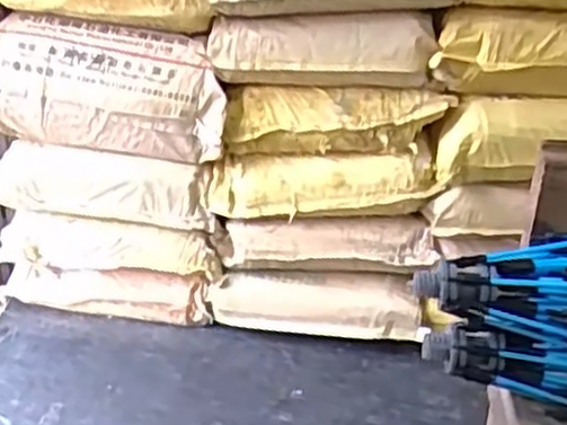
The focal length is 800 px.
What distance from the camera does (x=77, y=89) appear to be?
1389mm

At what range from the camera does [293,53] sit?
130.6 cm

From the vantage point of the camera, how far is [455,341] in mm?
391

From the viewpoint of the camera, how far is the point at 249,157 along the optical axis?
1.45 m

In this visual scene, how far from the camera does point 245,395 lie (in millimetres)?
1433

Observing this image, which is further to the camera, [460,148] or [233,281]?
[233,281]

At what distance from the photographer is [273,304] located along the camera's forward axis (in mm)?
1539

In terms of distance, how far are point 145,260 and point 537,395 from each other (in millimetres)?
1196

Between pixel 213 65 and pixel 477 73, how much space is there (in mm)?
449

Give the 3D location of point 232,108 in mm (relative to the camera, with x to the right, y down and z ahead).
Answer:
(-91, -186, 1417)

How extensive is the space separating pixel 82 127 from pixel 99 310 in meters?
0.38

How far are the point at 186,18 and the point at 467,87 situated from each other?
0.50m

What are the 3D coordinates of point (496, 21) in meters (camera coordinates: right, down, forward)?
(0.353, -0.315, 1.311)

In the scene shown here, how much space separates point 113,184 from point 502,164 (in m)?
0.69

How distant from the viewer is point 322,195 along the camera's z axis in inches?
57.11

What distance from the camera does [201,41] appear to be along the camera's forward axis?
1361 mm

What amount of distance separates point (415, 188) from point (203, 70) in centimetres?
43.0

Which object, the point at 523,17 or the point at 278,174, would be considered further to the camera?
the point at 278,174

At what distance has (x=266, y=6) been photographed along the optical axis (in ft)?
4.32

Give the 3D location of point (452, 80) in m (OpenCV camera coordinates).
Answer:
(0.290, -0.227, 1.366)

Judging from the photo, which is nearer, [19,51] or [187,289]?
[19,51]
